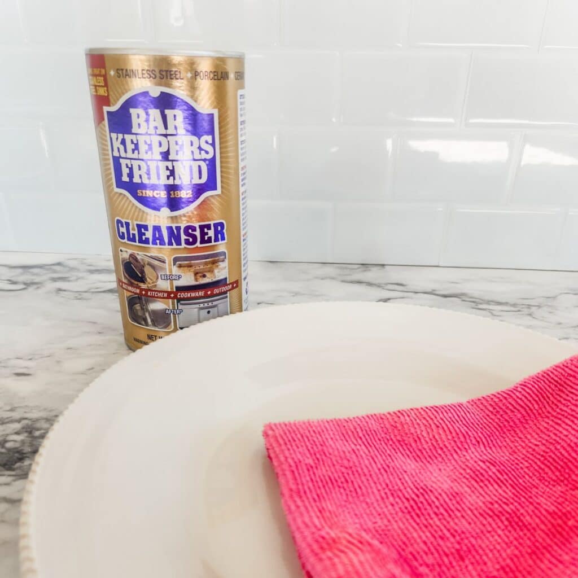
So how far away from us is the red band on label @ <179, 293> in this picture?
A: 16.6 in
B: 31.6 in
A

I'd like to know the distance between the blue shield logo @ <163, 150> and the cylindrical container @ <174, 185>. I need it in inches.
0.7 in

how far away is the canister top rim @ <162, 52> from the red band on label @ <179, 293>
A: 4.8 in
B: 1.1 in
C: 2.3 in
A

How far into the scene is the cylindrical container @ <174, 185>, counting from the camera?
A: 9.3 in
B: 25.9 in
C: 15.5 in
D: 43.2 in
C

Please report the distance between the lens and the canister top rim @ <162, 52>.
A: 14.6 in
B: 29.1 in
A

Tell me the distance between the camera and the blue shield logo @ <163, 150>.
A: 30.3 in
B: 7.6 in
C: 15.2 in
C

